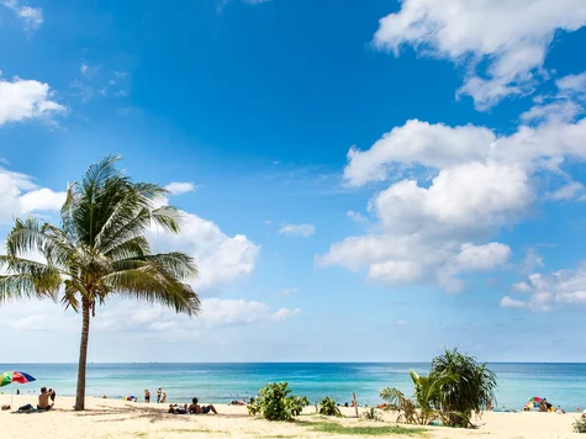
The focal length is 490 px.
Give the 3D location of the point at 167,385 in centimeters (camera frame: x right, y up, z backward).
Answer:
(-2038, -2686, -7838)

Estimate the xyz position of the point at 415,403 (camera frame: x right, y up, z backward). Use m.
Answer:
(4.34, -6.59, -17.48)

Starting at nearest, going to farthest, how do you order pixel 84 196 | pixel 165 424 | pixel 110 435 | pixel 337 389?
pixel 110 435
pixel 165 424
pixel 84 196
pixel 337 389

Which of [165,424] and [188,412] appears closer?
[165,424]

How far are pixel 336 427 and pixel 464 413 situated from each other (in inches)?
198

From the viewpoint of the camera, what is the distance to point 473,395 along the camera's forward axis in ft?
55.9

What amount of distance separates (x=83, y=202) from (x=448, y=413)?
1538 centimetres

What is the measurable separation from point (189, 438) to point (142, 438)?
3.73ft

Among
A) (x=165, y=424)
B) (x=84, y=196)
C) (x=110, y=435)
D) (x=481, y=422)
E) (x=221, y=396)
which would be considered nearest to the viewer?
(x=110, y=435)

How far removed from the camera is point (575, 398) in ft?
182

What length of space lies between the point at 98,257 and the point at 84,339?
3269 millimetres

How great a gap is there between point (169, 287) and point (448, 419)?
10.7 meters

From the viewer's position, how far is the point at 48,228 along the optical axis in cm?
1793

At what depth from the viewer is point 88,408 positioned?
60.1ft

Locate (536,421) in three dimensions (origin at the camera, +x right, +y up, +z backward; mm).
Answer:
(14361, -11951, -29140)

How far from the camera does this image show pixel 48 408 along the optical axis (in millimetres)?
17278

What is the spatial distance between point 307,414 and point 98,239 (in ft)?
34.3

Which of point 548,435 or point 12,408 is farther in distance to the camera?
point 12,408

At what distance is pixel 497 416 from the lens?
32.1m

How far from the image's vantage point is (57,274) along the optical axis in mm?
17307

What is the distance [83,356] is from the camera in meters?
17.8

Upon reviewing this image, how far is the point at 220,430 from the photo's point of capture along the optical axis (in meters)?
13.7
